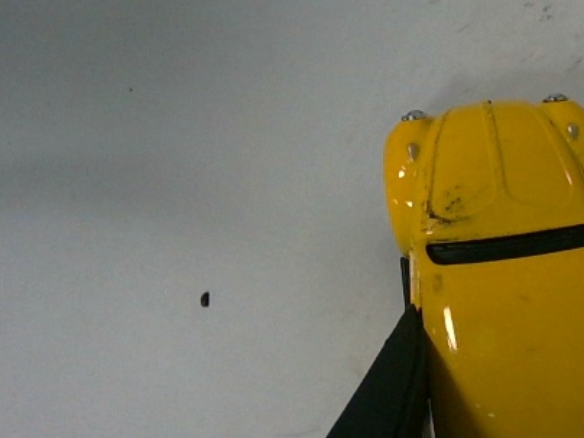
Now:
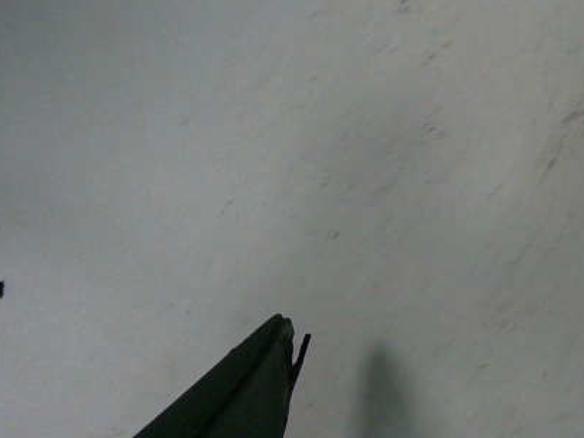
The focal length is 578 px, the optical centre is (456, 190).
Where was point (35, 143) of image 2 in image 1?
[223, 167]
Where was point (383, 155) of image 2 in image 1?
hidden
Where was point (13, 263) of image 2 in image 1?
[214, 275]
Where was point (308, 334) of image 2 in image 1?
hidden
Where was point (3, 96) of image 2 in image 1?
[194, 126]
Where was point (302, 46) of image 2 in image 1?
[453, 61]
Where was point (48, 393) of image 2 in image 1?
[253, 392]
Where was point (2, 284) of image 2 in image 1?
[207, 294]
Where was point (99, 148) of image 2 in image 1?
[277, 168]
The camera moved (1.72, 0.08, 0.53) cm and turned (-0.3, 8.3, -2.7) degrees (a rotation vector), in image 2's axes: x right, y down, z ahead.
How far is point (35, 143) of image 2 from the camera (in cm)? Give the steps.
Match in image 1: (223, 167)
Lens distortion: small
With the camera's turn undone = (223, 167) rotated by (0.3, -8.3, 2.7) degrees = (120, 148)
Shift in x = 120 − 35 = 85 px
Pixels from centre = 120 − 456 = -336 px
Depth = (focal length × move right − pixels from centre × move ahead) ÷ shift = (578 × 1.72 − (-336) × 0.53) ÷ 85 = (994.16 − (-178.08)) ÷ 85 = 1172.24 ÷ 85 = 13.8 cm
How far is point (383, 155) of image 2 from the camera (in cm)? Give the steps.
Match in image 1: hidden, so can't triangulate
Estimated depth ≈ 13.6 cm
